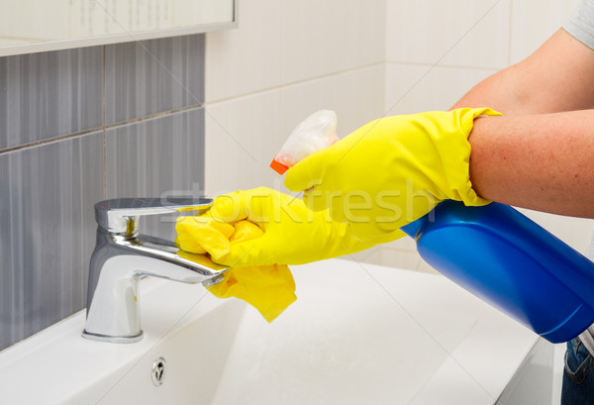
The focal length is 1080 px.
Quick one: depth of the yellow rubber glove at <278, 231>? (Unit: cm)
about 118 centimeters
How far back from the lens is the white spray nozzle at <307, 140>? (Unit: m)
about 1.10 meters
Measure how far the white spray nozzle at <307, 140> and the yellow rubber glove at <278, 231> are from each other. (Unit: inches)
about 5 inches
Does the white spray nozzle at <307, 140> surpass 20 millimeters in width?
yes
